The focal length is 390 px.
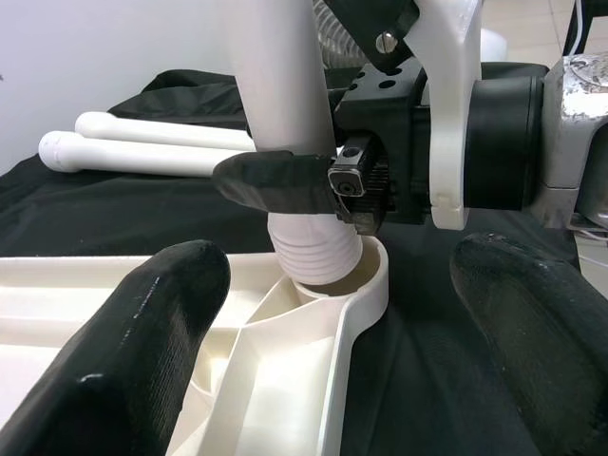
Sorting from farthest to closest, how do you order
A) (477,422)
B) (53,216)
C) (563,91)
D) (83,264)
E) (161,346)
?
(53,216) > (83,264) > (477,422) > (563,91) > (161,346)

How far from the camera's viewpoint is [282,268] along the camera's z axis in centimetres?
19.8

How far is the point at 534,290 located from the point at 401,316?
0.132 m

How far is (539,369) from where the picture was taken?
0.069 meters

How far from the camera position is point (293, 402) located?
16.5 centimetres

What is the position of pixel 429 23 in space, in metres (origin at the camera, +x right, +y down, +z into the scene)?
(0.032, -0.052, 0.097)

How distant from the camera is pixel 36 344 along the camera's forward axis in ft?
0.738

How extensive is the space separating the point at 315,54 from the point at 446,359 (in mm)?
141

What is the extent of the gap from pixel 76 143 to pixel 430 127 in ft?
1.135

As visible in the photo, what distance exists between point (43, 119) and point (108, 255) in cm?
29.5

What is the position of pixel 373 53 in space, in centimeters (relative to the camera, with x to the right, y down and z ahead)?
(2.0, -4.9, 10.9)

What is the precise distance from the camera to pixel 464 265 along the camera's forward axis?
3.73 inches

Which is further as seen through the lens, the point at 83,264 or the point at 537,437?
the point at 83,264

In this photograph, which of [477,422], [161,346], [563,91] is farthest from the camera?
[477,422]

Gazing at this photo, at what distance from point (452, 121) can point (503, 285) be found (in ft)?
0.187

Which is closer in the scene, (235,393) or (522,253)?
(522,253)

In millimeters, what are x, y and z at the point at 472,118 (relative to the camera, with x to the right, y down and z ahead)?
(53, -34, 120)

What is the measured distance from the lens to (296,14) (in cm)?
12.9

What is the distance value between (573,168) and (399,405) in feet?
0.372

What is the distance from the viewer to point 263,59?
0.135 metres

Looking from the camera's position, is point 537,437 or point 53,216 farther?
point 53,216

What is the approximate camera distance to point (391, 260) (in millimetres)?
226

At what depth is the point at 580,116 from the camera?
0.104 metres
